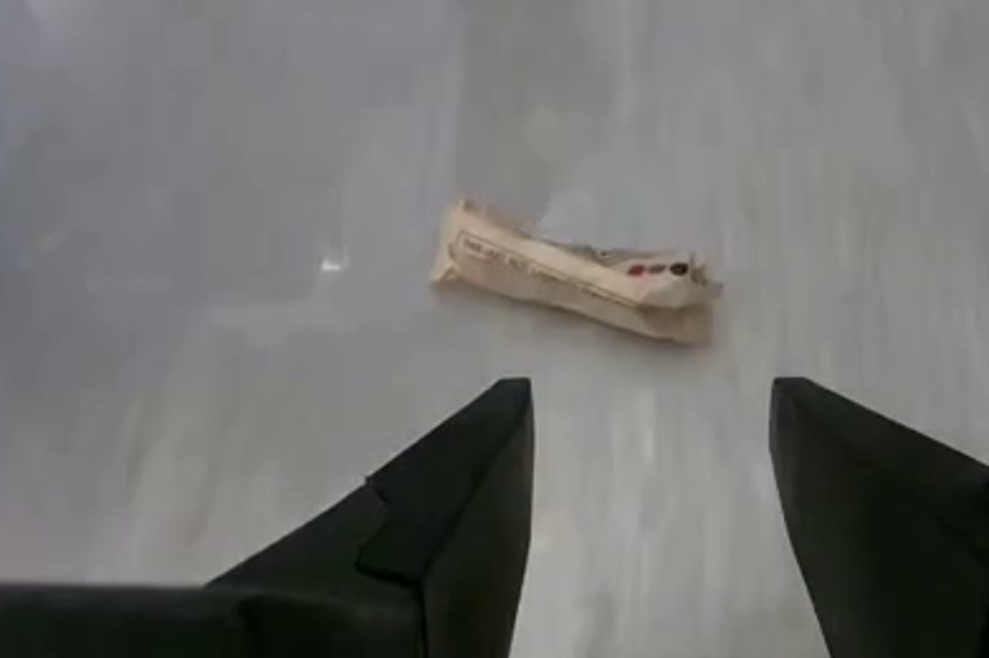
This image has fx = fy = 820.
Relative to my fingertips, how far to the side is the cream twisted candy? Left: 1.2 cm.
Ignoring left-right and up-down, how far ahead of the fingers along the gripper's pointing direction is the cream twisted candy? Roughly 9.1 cm.
